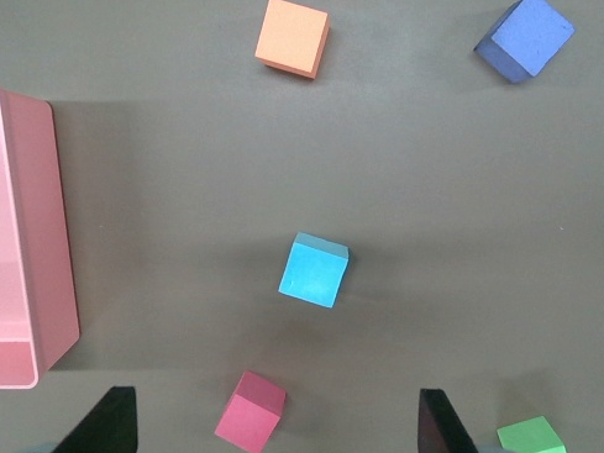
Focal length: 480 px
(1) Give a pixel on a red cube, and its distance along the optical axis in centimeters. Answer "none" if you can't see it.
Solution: (251, 412), 54.7 cm
